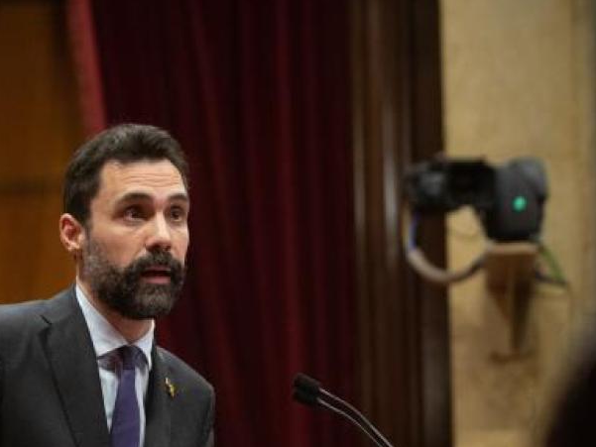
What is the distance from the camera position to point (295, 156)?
13.5 metres

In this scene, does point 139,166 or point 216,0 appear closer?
point 139,166

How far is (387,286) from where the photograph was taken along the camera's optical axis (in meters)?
13.2

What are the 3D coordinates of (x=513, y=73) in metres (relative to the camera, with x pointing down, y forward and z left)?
(-0.55, 13.00, -0.79)

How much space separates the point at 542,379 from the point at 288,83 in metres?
1.65

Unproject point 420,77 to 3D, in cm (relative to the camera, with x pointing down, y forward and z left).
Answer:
(-55, 1343, -47)

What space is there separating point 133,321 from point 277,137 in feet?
23.9

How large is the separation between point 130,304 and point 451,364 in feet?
22.4

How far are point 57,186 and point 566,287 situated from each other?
250 centimetres

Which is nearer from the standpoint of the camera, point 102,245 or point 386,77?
point 102,245

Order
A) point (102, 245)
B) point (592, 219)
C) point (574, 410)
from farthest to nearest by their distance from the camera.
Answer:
point (592, 219), point (102, 245), point (574, 410)

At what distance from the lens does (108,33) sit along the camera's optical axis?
1381 cm

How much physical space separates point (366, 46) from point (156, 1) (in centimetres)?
90

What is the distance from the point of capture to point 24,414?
19.2 ft

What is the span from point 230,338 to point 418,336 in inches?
28.4

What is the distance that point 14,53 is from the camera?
47.4ft

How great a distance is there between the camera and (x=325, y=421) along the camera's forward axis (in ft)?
43.0

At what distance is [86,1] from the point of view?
544 inches

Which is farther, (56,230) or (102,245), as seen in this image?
(56,230)

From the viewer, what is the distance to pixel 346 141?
44.1ft

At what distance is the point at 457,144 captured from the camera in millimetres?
12935

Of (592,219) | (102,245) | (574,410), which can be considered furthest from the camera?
(592,219)

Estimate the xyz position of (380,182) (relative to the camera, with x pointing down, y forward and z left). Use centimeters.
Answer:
(-15, 1330, -31)
